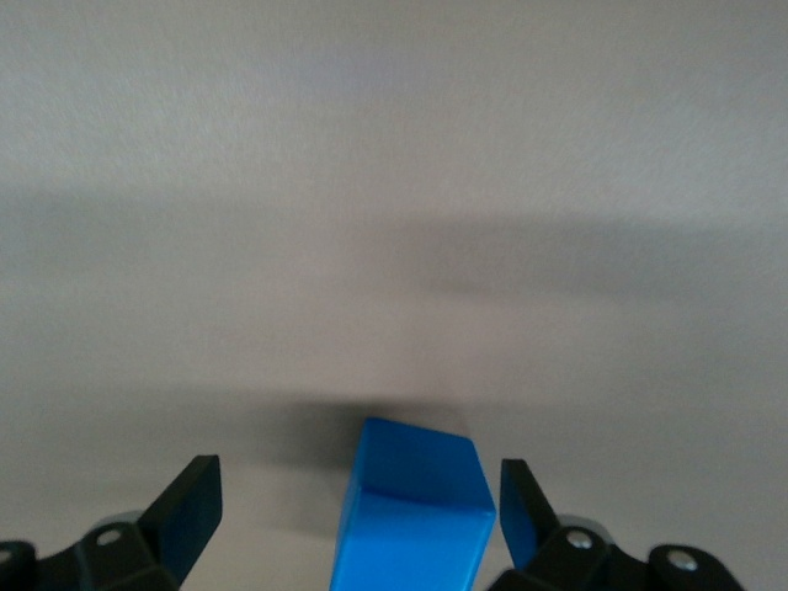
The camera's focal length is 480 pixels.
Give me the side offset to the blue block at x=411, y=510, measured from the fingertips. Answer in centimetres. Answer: right 1.6
